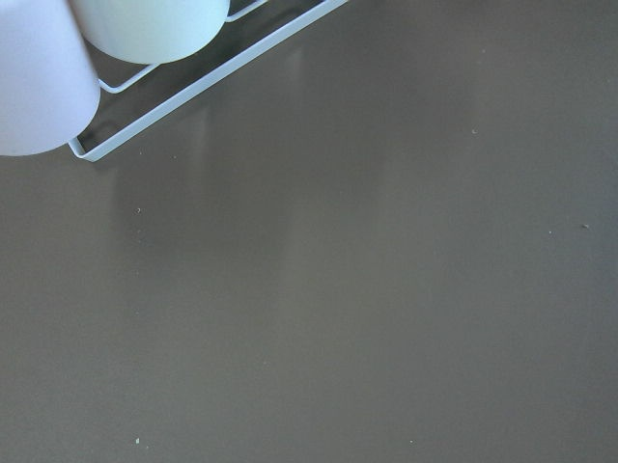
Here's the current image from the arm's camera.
(1) depth of point [244, 442]
Give it in centimeters. No need to be exact. Leave out the unit.
Solution: 29
(2) Can you tell if point [247, 384] is more than 21 centimetres away from the camera?
Solution: yep
(3) Give the depth of point [116, 221] relative to the camera. Give it in centimeters. No need to be exact. Leave out the unit.
Solution: 30
(4) I'm checking: point [505, 122] further than 60 centimetres from the camera?
Solution: nope
(5) what is distance of point [28, 167] to the camera
Give it in centimeters. No need to be exact. Leave out the unit.
Solution: 30
(6) is the camera less than 22 centimetres away from point [52, 447]
Solution: nope
(7) What's the z-distance of point [6, 423] from the camera? Give it in centimeters. No need to be exact. Leave out the unit.
Solution: 30
(8) How much distance lies between point [116, 221] and point [244, 442], point to point? Give it in centimeters. No need to be exact. Leave out the unit.
Solution: 17
